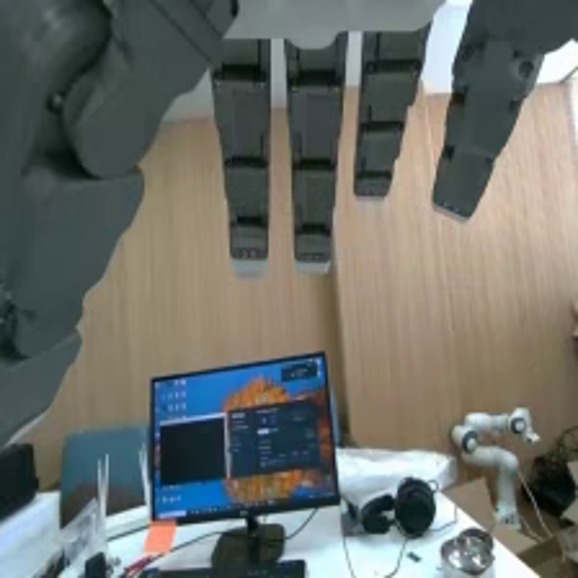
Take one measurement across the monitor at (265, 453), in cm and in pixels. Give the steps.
Real size ≈ 53.1 cm
Edge pixels: (154, 463), (334, 448)
Size in pixels = sqrt((334 - 154)^2 + (463 - 448)^2) = 181 px
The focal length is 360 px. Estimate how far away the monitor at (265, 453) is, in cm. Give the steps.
Depth = focal length * real size / size in pixels = 360 * 53.1 / 181 = 105.6 cm
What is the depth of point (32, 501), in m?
1.125
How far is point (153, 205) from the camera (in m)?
2.788
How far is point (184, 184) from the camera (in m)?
2.826
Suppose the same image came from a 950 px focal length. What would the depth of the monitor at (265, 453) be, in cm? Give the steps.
Depth = focal length * real size / size in pixels = 950 * 53.1 / 181 = 278.7 cm
